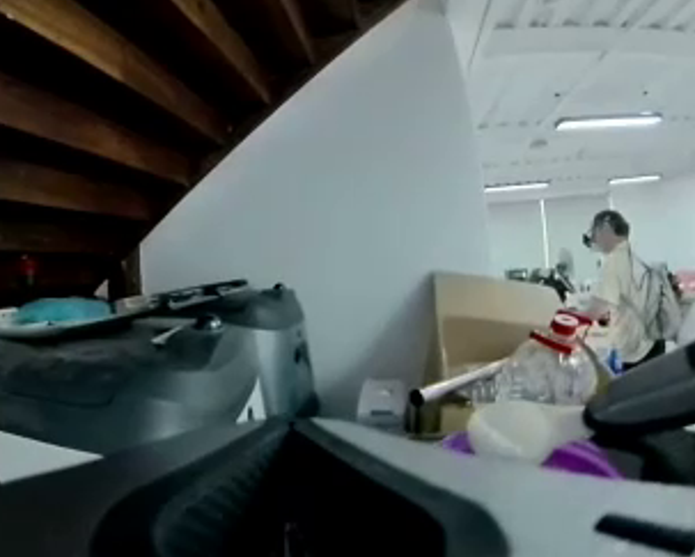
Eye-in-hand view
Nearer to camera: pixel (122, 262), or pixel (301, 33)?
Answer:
Pixel (301, 33) sits closer.
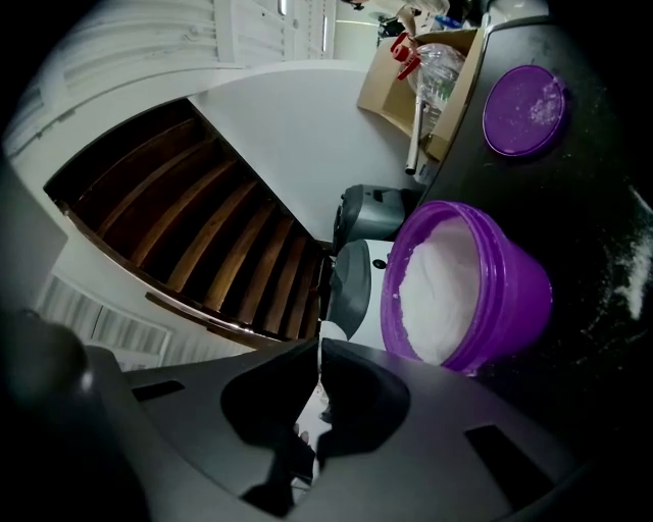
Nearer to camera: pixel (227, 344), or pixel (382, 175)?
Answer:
Pixel (382, 175) sits closer.
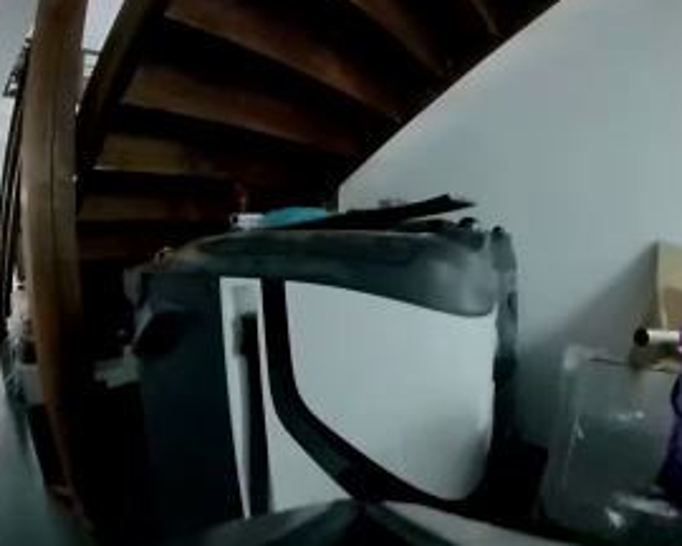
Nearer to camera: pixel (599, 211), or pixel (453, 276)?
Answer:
Pixel (453, 276) sits closer.
